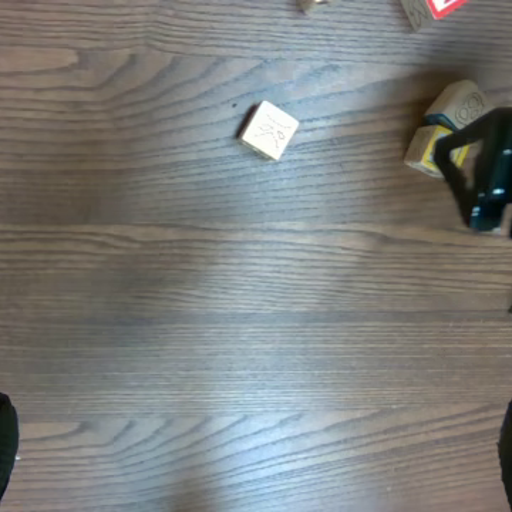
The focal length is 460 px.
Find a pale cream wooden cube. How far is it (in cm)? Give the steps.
Pixel: (270, 128)
Opposite edges: (257, 149), (281, 111)
Apparent size = √((281 − 257)² + (149 − 111)²) = 45 px
Real size ≈ 3.1 cm
Distance from the camera = focal length × real size / apparent size = 460 × 3.1 / 45 = 31.7 cm
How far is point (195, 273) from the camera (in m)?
0.360
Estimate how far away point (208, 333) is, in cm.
37.1
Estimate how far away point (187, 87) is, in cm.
33.0
